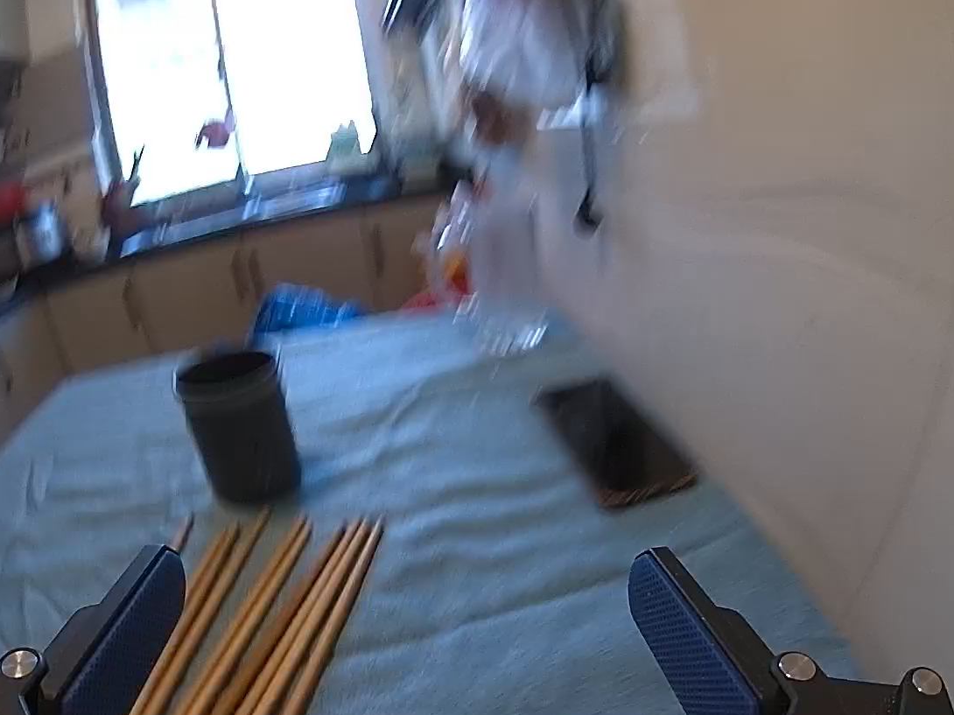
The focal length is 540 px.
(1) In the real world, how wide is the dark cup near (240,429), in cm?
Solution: 7.3 centimetres
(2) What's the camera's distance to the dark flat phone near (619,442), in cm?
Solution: 38.3 centimetres
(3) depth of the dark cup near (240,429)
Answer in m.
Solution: 0.358 metres
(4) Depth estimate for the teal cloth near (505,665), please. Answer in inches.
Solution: 9.6 inches
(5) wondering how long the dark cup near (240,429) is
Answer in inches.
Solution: 5.0 inches
